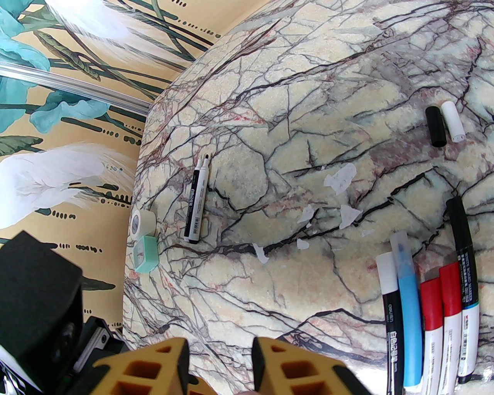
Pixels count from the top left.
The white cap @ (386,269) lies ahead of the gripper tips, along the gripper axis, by 6.1 cm.
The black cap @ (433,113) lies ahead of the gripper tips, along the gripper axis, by 9.9 cm.
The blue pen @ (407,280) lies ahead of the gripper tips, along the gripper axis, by 4.3 cm.
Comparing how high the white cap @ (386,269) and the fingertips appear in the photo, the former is higher.
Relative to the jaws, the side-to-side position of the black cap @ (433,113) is 16.4 cm right.
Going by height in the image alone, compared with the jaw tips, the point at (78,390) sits lower.
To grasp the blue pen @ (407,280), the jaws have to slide right.
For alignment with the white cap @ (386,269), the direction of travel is right.
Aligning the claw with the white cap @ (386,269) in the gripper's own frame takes 12.2 cm right and 3.5 cm down.
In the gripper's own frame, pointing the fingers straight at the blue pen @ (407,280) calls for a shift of 13.2 cm right and 3.3 cm down.
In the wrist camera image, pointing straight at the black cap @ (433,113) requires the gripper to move up.
